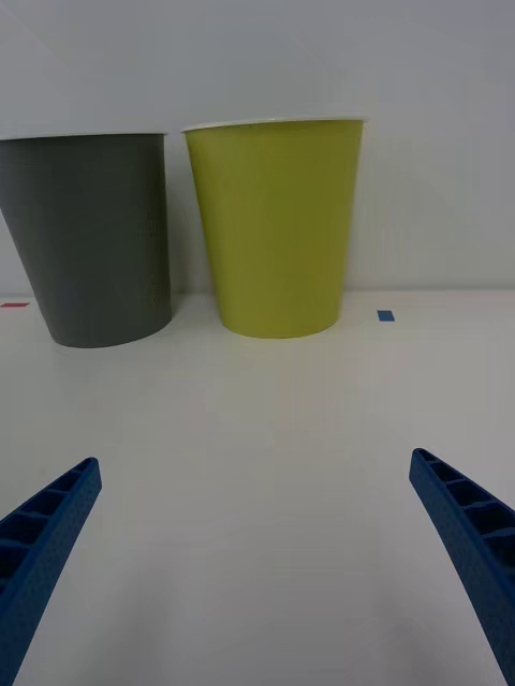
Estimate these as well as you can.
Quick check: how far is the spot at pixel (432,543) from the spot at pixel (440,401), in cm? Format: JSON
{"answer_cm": 15.5}
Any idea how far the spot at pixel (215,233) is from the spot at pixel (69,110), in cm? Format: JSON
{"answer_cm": 29.0}
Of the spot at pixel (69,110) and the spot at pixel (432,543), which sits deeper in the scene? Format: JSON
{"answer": "spot at pixel (69,110)"}
